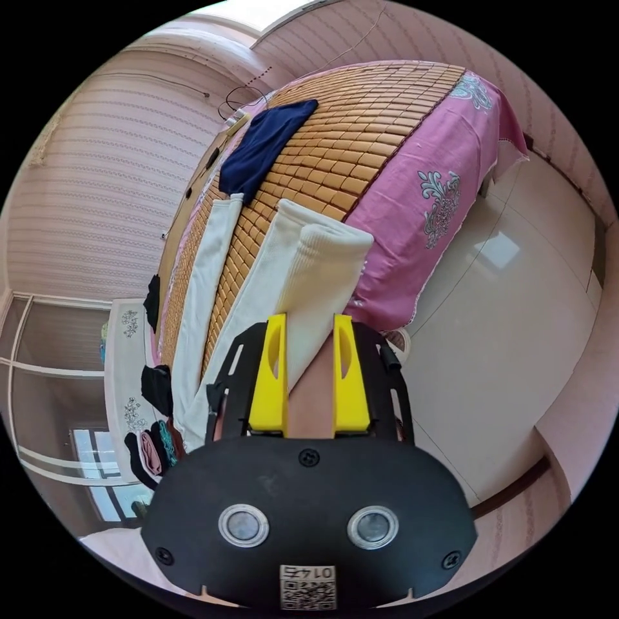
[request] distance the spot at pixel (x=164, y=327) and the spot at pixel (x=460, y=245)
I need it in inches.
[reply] 60.5 inches
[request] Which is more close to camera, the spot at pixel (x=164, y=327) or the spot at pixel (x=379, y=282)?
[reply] the spot at pixel (x=379, y=282)
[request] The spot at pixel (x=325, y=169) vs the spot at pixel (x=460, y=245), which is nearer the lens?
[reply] the spot at pixel (x=325, y=169)
